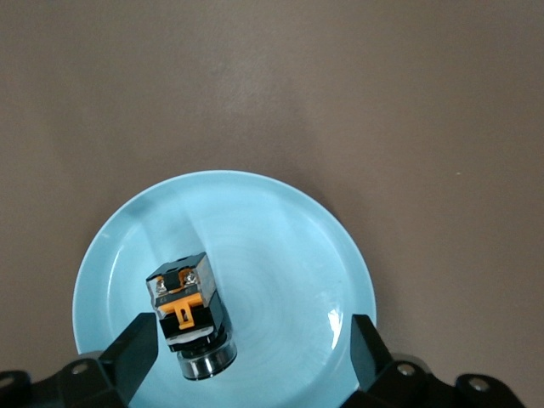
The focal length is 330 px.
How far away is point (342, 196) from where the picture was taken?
0.215 metres

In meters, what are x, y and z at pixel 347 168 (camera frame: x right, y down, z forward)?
(0.047, -0.025, 0.213)

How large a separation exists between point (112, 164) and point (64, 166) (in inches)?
1.23

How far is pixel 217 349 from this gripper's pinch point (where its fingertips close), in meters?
0.040

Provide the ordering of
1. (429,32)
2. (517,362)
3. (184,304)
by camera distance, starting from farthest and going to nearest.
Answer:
1. (517,362)
2. (429,32)
3. (184,304)

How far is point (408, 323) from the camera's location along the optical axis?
224 mm

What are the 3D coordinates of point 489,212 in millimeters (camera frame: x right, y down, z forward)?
(143, 3, 218)

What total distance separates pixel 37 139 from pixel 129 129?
5.9cm

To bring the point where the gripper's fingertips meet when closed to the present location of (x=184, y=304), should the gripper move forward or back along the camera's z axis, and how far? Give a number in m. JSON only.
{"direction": "forward", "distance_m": 0.020}

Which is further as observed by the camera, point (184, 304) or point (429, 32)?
point (429, 32)

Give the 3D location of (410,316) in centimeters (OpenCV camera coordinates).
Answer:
(9.3, 7.4, 22.4)

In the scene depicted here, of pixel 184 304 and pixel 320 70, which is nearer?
pixel 184 304

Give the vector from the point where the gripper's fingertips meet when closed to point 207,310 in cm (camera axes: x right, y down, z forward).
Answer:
(-2.7, -0.4, 2.1)

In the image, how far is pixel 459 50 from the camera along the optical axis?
0.207 meters

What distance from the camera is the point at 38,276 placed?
0.217 metres

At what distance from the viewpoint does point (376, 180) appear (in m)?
0.214

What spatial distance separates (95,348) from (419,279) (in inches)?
8.55

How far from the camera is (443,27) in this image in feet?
0.675

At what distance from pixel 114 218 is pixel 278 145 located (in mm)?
109

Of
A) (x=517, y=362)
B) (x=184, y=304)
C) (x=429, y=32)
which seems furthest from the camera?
(x=517, y=362)

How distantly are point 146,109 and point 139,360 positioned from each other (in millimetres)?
148

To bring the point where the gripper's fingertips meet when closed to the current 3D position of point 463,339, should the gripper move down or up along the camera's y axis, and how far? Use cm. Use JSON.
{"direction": "down", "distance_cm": 2.9}

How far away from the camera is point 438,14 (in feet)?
0.672

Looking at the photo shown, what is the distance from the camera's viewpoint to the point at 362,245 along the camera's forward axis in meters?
0.218

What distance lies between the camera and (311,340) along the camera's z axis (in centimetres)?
22.0

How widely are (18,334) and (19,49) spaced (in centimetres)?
18.5
